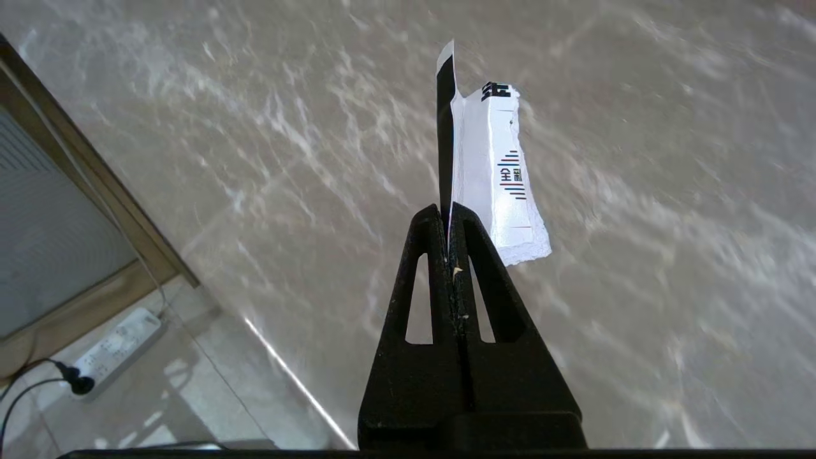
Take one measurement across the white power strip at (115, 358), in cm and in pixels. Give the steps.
Actual span ~ 8.8 cm
Endpoints: (100, 341), (125, 368)
Span in pixels = sqrt((125 - 100)**2 + (368 - 341)**2) = 37 px
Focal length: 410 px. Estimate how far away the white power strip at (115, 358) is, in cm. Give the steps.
Depth = focal length * actual span / span in pixels = 410 * 8.8 / 37 = 97.5 cm
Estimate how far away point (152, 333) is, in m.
0.98
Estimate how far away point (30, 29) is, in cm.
28.1
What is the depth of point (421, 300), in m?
0.18
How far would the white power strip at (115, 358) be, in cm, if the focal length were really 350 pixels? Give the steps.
Depth = focal length * actual span / span in pixels = 350 * 8.8 / 37 = 83.2 cm
